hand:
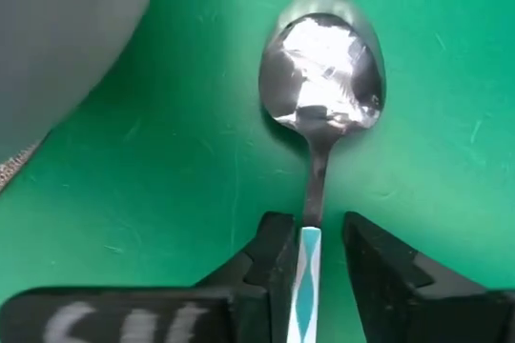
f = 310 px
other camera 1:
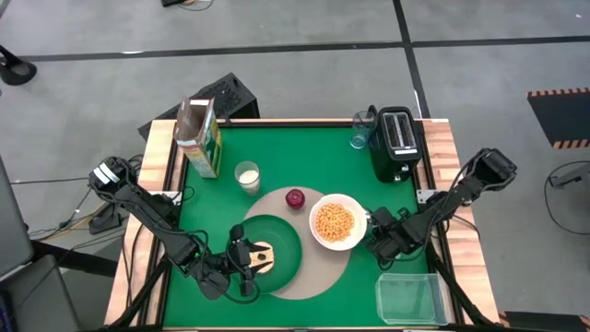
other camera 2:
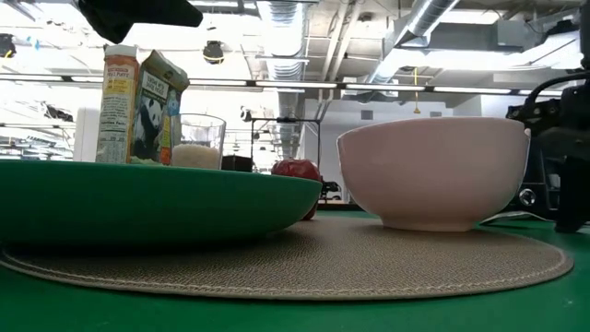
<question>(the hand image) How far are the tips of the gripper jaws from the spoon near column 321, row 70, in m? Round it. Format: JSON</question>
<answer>{"value_m": 0.05}</answer>
